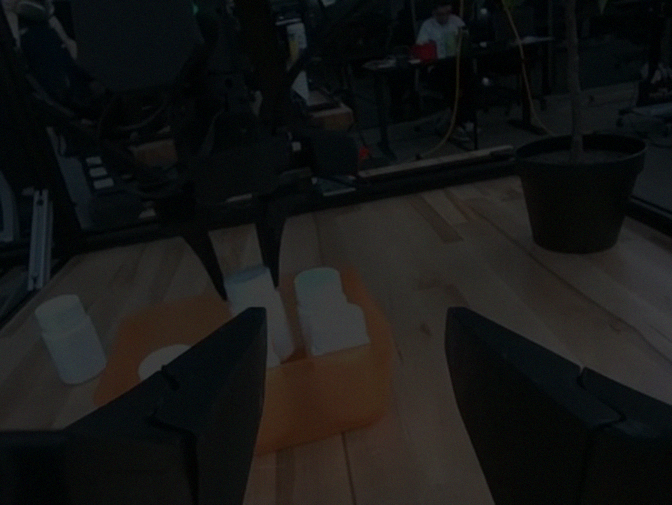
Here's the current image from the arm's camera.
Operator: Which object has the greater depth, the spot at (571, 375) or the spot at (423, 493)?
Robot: spot at (423, 493)
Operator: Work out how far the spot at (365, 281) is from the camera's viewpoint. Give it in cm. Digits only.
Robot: 52.7
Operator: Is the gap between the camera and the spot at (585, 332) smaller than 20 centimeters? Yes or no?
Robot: No.
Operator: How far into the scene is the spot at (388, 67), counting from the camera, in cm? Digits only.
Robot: 341.1
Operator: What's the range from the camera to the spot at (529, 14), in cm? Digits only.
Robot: 358.9
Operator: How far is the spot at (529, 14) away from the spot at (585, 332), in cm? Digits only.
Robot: 385.3
